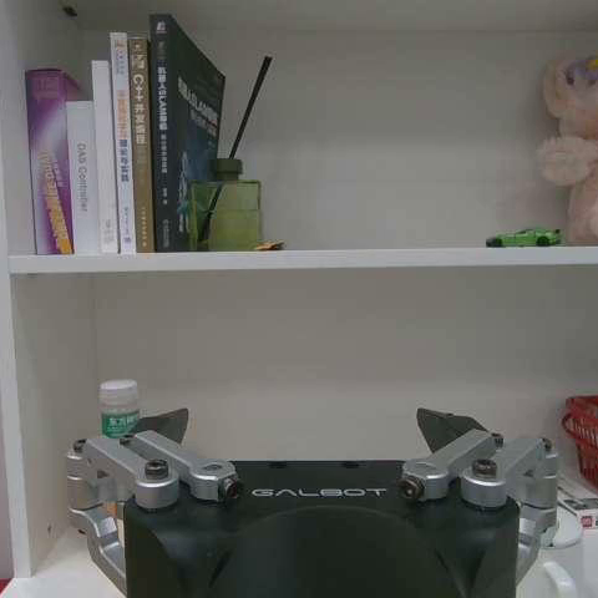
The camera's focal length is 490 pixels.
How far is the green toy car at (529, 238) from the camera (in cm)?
50.3
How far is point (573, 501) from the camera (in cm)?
61.1
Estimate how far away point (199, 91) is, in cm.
62.2
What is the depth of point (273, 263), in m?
0.450
